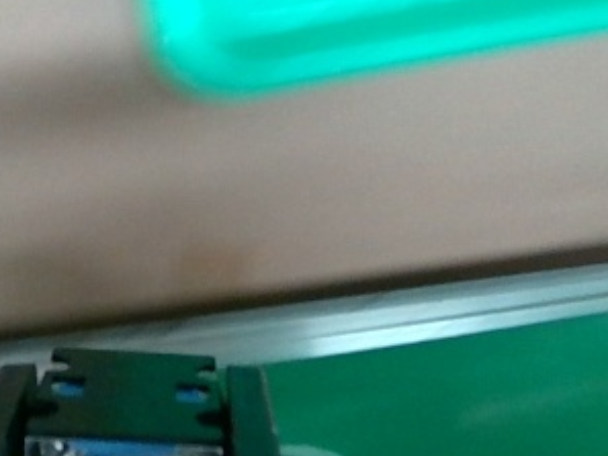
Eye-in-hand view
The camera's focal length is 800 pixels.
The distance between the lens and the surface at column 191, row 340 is 26.0 cm.
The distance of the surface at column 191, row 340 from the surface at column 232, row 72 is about 9.0 cm.
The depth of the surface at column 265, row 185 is 30.6 cm.
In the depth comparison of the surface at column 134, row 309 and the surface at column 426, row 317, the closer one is the surface at column 426, row 317.
